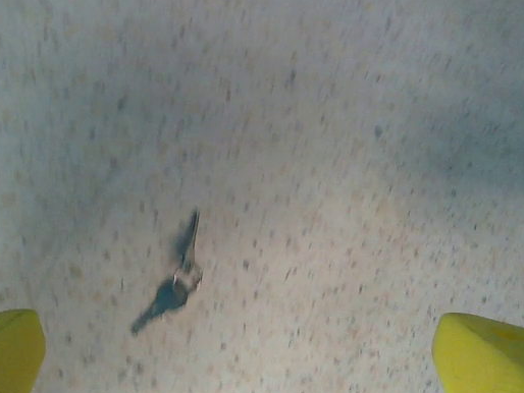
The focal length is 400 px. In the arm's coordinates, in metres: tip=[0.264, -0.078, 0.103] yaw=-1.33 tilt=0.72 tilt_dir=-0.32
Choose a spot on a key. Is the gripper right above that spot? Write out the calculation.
Key: at (174, 281)
Going straight down, the gripper lands at: (149, 284)
Error right in the image: about 0.010 m
Error up in the image: about 0.001 m
Image right, in the arm's axes = (cos(yaw), sin(yaw)) = (cos(-1.33), sin(-1.33)) = (0.238, -0.971)
Image up, in the arm's axes = (-sin(yaw), cos(yaw)) = (0.971, 0.238)
Move = error right * image right + error up * image up = 0.010 * (0.238, -0.971) + 0.001 * (0.971, 0.238) = (0.003, -0.009) m
New position = tip + move = (0.264, -0.078) + (0.003, -0.009) = (0.267, -0.087) m
Length of the move = sqrt(0.003^2 + (-0.009)^2) = 0.009 m
Lined up (within 0.02 m)? 0.009 < 0.02, so yes
